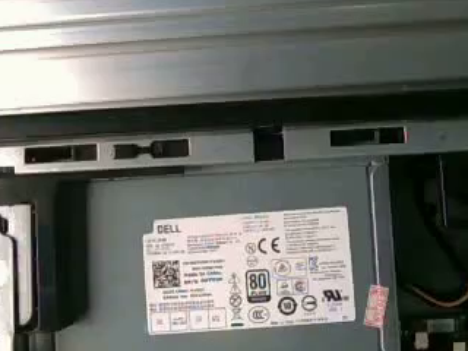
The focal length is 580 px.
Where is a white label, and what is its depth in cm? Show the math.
Pixel: (269, 268)
Opposite edges: (145, 279), (349, 264)
Size in pixels = √((349 − 145)² + (279 − 264)²) = 205 px
Physical size ≈ 7.7 cm
Distance from the camera = focal length × physical size ÷ size in pixels = 580 × 7.7 ÷ 205 = 21.8 cm
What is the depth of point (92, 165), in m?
0.210
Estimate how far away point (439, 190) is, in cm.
22.2
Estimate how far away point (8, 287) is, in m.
0.203
